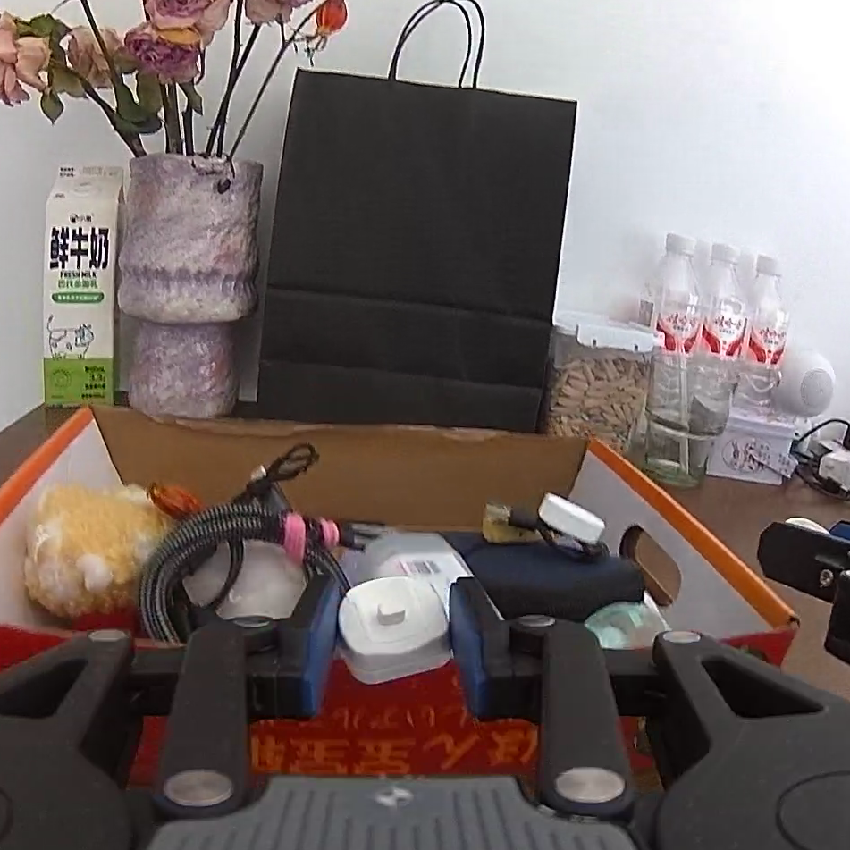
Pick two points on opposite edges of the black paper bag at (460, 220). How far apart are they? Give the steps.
Physical span ~ 25.2 cm
Edge pixels: (277, 199), (562, 232)
Apparent span = sqrt((562 - 277)**2 + (232 - 199)**2) = 287 px
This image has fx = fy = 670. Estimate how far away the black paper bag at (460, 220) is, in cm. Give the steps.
Distance from the camera = focal length * physical span / apparent span = 670 * 25.2 / 287 = 58.8 cm
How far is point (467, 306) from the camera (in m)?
0.584
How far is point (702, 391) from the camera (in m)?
0.582
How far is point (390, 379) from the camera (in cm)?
60.0
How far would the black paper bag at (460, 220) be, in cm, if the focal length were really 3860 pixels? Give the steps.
Distance from the camera = focal length * physical span / apparent span = 3860 * 25.2 / 287 = 338.9 cm
